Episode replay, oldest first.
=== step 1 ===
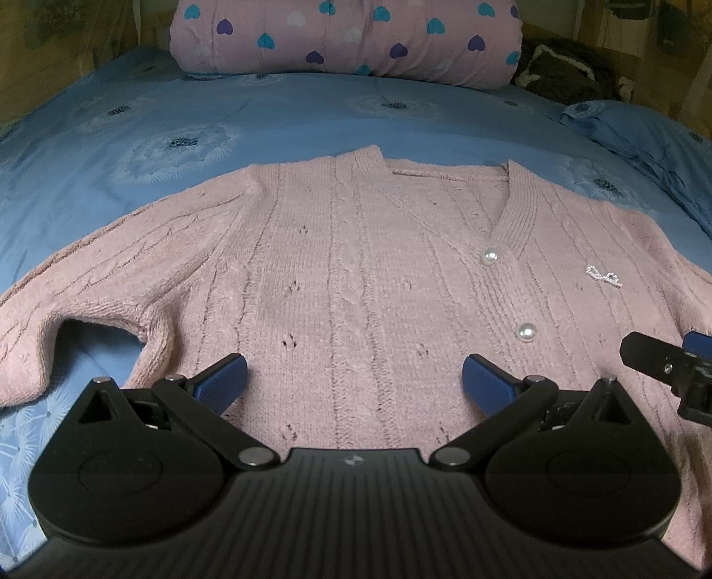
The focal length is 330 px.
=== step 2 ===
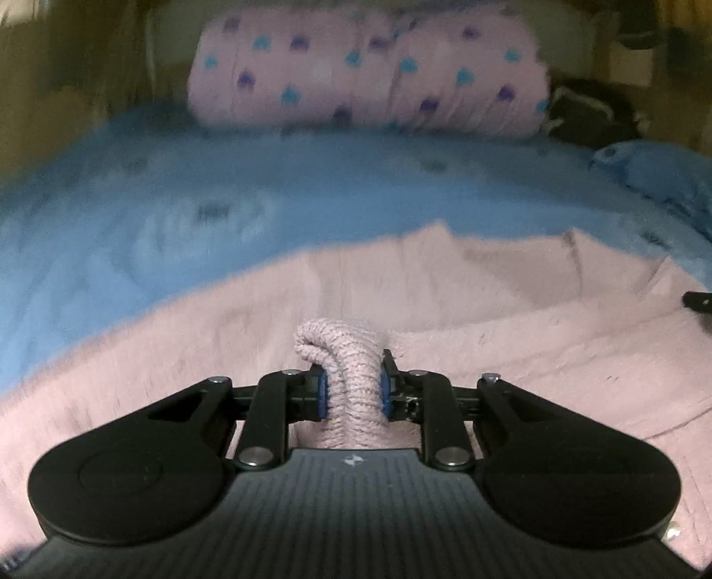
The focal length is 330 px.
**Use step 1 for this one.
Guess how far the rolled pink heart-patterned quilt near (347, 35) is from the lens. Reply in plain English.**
The rolled pink heart-patterned quilt near (347, 35) sits about 23.1 inches away.

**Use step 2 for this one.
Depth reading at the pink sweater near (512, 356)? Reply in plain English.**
Estimated at 7.4 inches.

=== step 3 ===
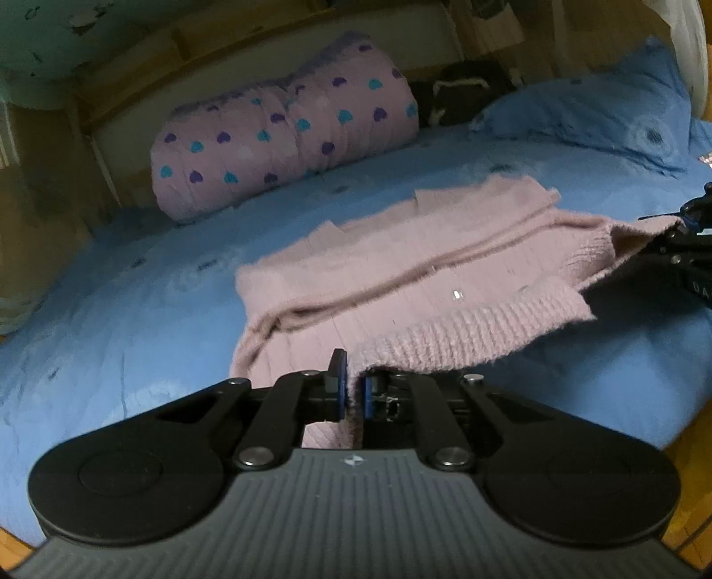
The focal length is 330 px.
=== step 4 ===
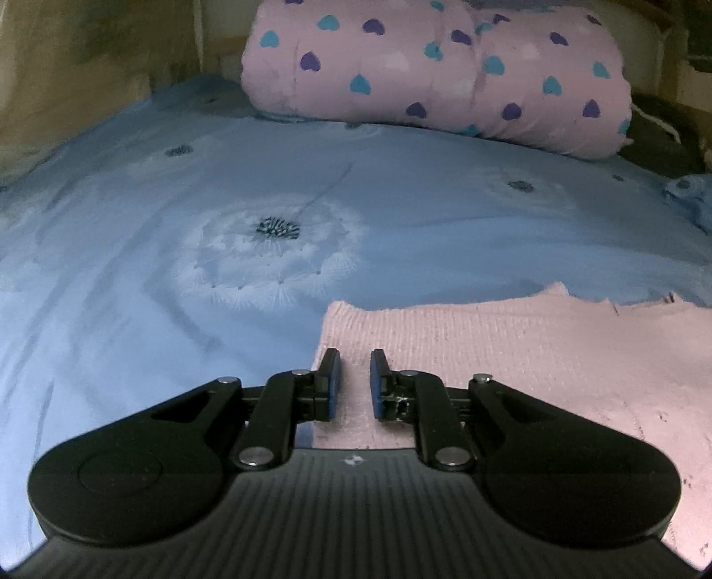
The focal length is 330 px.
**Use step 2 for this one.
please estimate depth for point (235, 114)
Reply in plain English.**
About 26.2 inches.

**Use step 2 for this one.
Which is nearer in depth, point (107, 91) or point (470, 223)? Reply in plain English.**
Point (470, 223), by the look of it.

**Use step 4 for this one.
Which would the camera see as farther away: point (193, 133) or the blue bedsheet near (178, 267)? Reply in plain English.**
point (193, 133)

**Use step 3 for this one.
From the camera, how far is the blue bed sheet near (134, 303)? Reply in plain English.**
Roughly 22.0 inches from the viewpoint.

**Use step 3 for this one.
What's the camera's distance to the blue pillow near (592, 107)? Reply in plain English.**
Looks like 21.7 inches.

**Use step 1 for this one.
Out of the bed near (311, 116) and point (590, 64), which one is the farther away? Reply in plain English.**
Point (590, 64) is farther.

